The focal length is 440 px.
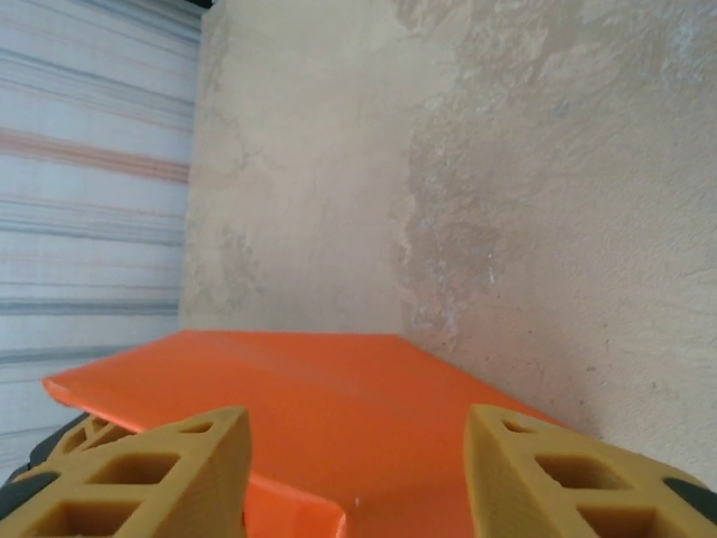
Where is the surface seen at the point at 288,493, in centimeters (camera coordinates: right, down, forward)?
(-1.8, 6.1, 11.9)

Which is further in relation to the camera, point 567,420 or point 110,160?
point 110,160

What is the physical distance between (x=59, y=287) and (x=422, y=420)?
2.143 ft

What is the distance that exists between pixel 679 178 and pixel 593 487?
17.2cm

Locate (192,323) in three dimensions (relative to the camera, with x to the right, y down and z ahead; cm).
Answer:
(-24.1, 8.4, 64.8)

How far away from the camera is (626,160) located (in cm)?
20.5

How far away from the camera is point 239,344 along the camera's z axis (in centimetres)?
21.7

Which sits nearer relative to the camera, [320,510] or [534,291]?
[320,510]

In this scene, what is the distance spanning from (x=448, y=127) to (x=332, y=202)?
0.133 m

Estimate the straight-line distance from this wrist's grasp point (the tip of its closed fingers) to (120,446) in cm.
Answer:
4.5

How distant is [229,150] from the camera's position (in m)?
0.575

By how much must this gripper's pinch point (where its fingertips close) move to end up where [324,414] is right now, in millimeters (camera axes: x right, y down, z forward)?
(-12, 20, 68)

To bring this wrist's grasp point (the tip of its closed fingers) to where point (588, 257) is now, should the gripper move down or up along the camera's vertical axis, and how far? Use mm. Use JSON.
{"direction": "up", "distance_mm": 38}

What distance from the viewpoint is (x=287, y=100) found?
1.513ft

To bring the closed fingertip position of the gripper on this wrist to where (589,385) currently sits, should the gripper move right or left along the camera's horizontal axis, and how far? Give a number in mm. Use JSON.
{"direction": "right", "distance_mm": 113}

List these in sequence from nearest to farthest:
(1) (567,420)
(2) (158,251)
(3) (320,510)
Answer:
(3) (320,510), (1) (567,420), (2) (158,251)

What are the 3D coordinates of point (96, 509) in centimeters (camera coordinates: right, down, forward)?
(-3.5, 3.3, 6.0)

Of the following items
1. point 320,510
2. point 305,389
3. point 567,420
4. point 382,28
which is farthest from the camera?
point 382,28

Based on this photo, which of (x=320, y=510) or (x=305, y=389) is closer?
(x=320, y=510)

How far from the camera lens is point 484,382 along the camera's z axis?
0.258 metres

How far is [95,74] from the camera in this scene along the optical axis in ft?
2.122

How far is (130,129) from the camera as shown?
682mm

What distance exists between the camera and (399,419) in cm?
17.2

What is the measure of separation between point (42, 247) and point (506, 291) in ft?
2.138

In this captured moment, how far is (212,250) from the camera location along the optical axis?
600mm

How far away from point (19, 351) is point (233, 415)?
699mm

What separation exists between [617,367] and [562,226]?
0.073 m
